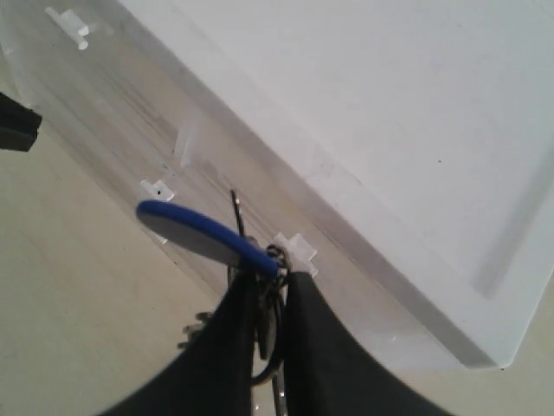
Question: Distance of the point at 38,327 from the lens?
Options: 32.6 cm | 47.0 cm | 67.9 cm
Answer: 32.6 cm

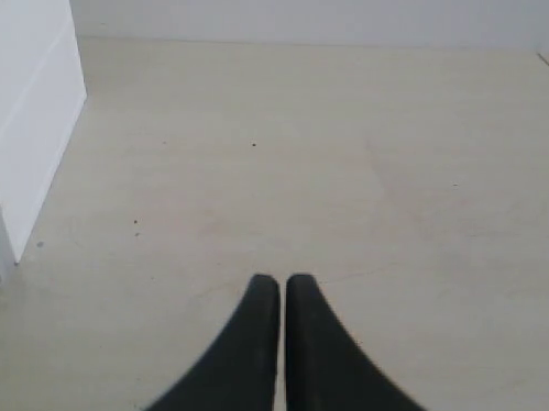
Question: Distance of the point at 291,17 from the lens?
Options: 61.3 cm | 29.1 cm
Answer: 61.3 cm

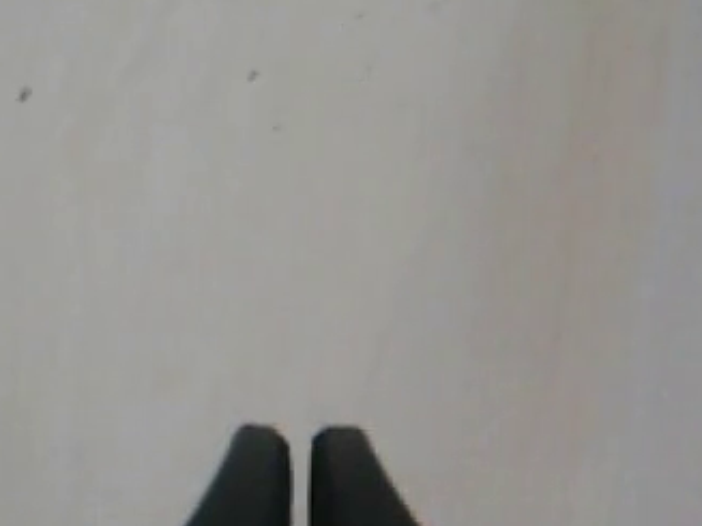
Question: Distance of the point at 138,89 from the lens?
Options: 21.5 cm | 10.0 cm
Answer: 21.5 cm

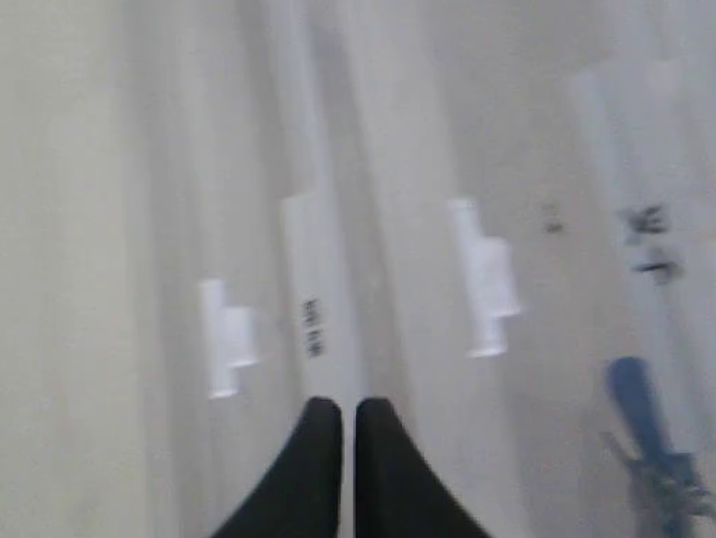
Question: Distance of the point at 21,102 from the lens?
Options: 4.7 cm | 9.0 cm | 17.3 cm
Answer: 17.3 cm

